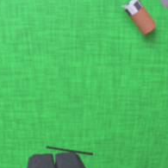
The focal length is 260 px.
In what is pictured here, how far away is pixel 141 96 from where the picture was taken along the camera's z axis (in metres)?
0.408

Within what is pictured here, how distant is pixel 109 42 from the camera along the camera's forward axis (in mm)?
378

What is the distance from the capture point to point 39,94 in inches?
15.65

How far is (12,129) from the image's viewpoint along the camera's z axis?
0.415m

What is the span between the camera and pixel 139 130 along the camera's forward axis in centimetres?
42.8
